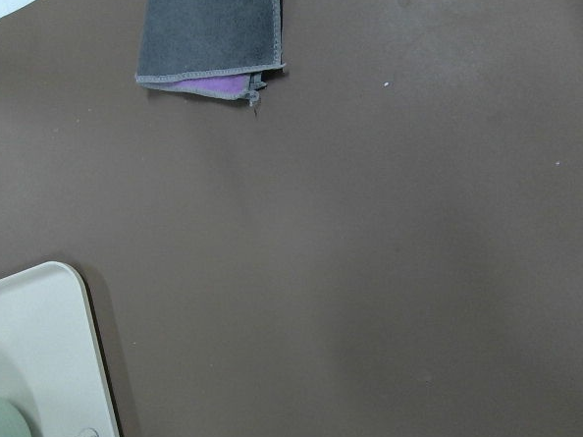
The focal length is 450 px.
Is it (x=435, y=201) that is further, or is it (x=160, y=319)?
(x=160, y=319)

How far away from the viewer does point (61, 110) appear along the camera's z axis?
1.452 feet

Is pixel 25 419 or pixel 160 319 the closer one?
pixel 160 319

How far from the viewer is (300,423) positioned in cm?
35.2

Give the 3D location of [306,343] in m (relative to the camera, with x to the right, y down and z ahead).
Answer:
(0.012, 0.097, 0.353)

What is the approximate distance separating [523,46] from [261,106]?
195 millimetres

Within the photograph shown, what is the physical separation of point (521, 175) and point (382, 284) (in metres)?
0.122

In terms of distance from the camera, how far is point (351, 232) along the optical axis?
0.343 meters

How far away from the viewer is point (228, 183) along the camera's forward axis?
380 millimetres

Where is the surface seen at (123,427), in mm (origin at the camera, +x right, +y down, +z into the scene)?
(-151, 187, 408)

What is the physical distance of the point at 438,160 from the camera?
0.323m

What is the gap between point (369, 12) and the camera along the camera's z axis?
343 millimetres

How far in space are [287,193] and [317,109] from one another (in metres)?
0.070

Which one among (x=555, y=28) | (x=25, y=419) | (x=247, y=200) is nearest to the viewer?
(x=555, y=28)

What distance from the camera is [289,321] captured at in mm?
358

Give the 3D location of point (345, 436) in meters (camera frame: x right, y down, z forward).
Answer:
(0.041, 0.164, 0.340)

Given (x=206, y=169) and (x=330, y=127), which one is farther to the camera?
(x=206, y=169)

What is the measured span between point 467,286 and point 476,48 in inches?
6.55

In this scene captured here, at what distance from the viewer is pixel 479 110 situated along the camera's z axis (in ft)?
1.031

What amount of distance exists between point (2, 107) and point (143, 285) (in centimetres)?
24.7

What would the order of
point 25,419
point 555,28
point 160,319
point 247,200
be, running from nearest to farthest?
point 555,28, point 247,200, point 160,319, point 25,419

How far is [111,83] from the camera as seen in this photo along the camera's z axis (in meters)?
0.423

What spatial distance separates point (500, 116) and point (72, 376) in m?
0.427
